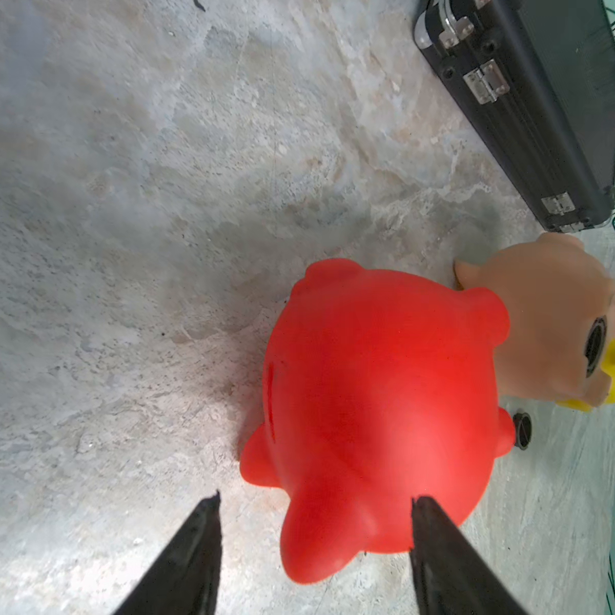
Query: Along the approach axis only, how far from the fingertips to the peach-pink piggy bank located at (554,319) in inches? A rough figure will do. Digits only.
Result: 6
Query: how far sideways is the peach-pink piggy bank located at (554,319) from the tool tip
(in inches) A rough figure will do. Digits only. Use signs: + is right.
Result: +6
